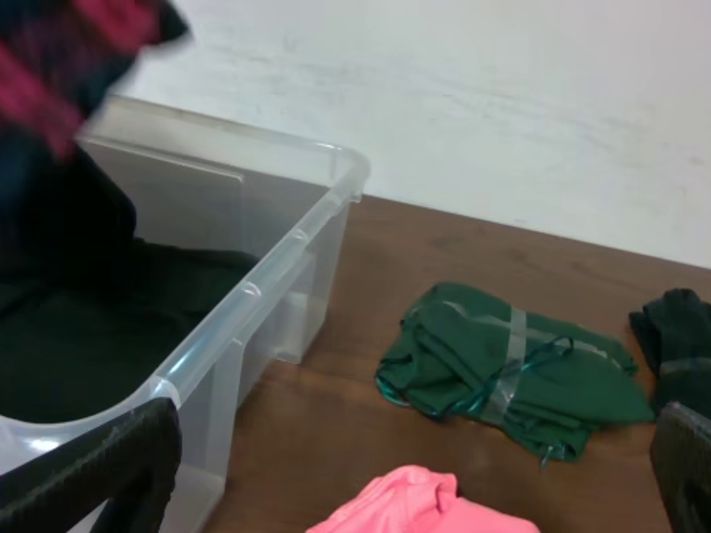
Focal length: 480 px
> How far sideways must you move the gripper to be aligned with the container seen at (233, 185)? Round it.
14 cm to the left.
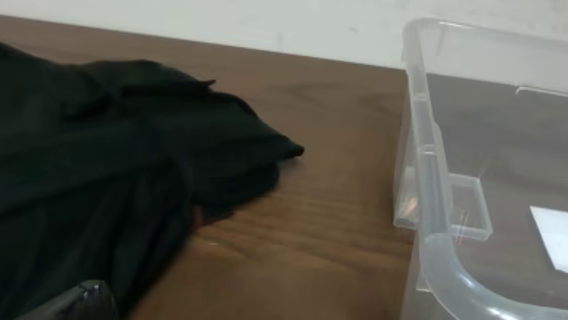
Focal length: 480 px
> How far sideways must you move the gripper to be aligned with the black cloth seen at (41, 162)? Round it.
16 cm to the left.
